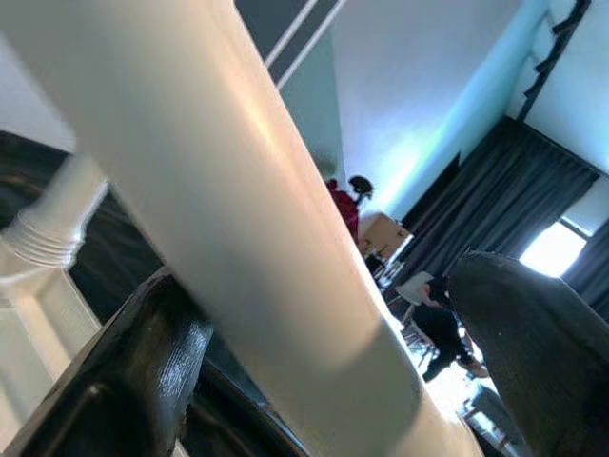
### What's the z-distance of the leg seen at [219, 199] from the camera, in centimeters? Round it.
Relative to the camera, the leg seen at [219, 199] sits at a depth of 6 cm.

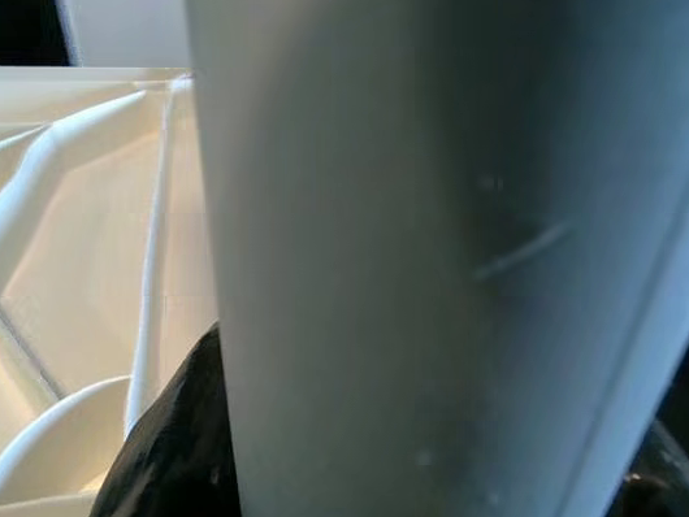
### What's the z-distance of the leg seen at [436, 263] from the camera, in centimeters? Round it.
Relative to the camera, the leg seen at [436, 263] sits at a depth of 4 cm.

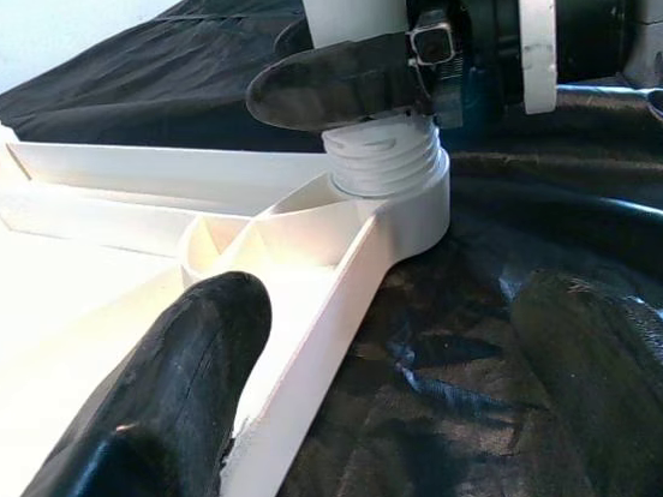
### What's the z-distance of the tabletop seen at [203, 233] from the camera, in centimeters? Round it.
Relative to the camera, the tabletop seen at [203, 233] sits at a depth of 21 cm.

